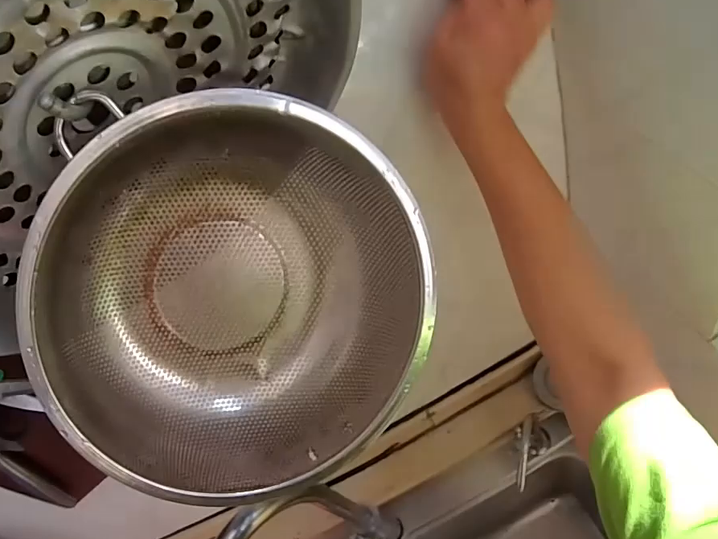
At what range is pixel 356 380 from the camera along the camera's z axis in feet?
0.887

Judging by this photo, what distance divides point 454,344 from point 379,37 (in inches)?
14.67

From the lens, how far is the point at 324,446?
0.255m

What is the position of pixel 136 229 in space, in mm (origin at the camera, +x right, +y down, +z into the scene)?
(-117, -23, 243)

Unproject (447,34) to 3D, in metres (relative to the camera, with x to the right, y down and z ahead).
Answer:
(0.058, -0.158, 0.301)

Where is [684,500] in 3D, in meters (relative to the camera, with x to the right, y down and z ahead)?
(0.149, 0.102, 0.171)

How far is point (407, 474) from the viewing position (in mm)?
622

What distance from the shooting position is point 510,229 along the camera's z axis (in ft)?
1.046

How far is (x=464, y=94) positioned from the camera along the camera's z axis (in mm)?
310

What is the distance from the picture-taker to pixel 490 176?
320 mm

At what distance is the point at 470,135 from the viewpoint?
32.1cm

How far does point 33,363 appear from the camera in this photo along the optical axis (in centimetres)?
17.5

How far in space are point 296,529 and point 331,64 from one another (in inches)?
23.62

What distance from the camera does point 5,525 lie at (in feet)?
1.601
